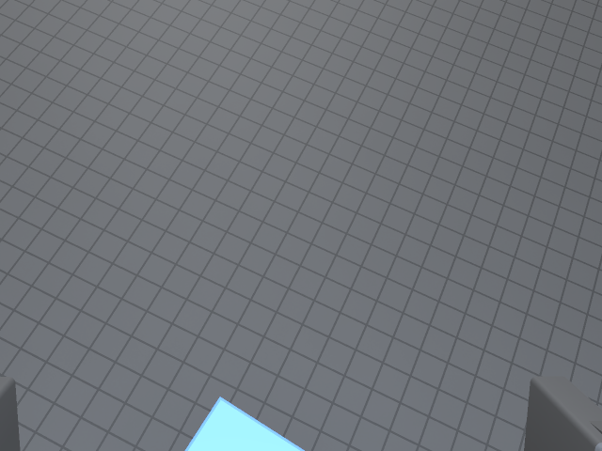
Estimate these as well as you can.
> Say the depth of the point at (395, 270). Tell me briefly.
Maybe 266 millimeters.
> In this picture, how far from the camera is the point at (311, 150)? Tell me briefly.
About 290 millimeters from the camera.
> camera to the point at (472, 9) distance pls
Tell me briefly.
About 343 millimeters from the camera.
